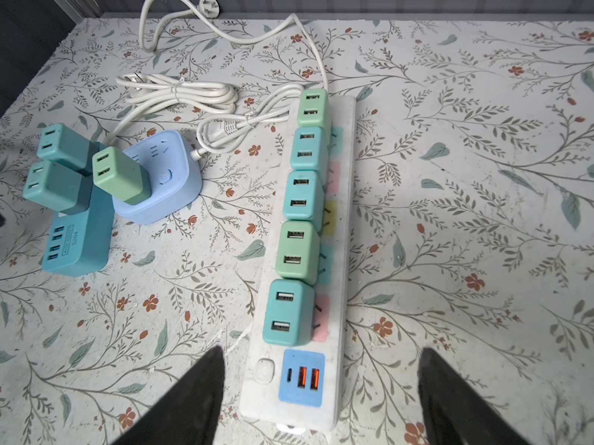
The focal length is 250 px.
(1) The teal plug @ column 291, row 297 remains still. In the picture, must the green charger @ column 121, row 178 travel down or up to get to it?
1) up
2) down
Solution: 2) down
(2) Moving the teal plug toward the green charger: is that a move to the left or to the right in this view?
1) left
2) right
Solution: 1) left
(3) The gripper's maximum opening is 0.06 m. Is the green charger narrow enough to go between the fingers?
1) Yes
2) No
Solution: 1) Yes
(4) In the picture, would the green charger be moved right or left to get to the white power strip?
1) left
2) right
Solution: 2) right
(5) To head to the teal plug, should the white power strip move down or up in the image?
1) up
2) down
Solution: 1) up
